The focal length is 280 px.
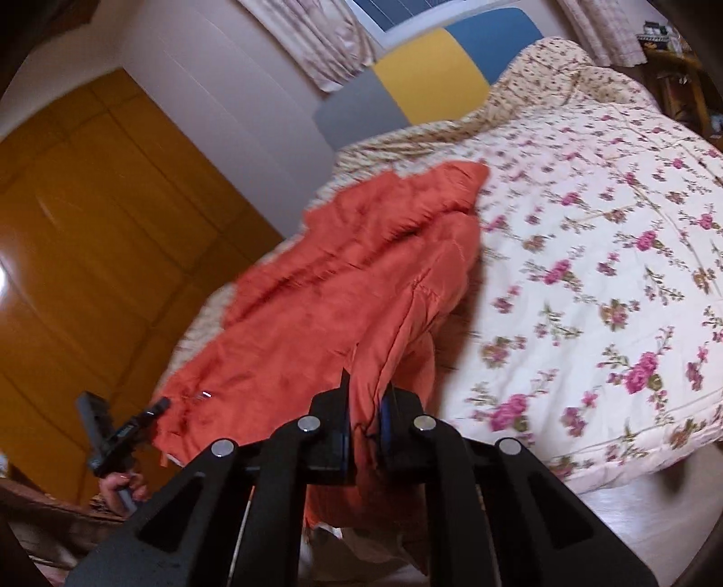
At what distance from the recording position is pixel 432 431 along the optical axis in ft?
0.25

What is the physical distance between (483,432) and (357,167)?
46.36 inches

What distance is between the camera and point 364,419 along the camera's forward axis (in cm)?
9.4

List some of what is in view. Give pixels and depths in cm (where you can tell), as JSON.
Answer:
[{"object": "quilt", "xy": [588, 271], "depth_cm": 17.4}, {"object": "yellow wardrobe", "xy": [100, 253]}, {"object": "jacket", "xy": [344, 289], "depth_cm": 32.1}]

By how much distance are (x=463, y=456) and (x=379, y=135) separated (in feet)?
4.03

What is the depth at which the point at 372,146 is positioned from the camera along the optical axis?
1.04 metres

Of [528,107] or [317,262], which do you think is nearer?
[317,262]

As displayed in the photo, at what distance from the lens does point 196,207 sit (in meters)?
1.50

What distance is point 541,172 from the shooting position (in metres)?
0.29

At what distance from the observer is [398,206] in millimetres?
349

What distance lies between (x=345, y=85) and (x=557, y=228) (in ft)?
3.99

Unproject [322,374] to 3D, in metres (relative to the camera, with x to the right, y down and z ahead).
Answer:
(-0.034, 0.063, 0.238)

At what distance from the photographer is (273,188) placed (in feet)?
5.74

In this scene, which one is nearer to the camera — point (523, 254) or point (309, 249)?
point (523, 254)

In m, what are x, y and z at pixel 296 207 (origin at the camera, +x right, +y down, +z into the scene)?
(-0.454, -0.672, 1.836)

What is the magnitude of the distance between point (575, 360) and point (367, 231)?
29.4 cm

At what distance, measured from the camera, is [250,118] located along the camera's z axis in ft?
4.46

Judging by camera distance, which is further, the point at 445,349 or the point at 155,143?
the point at 155,143
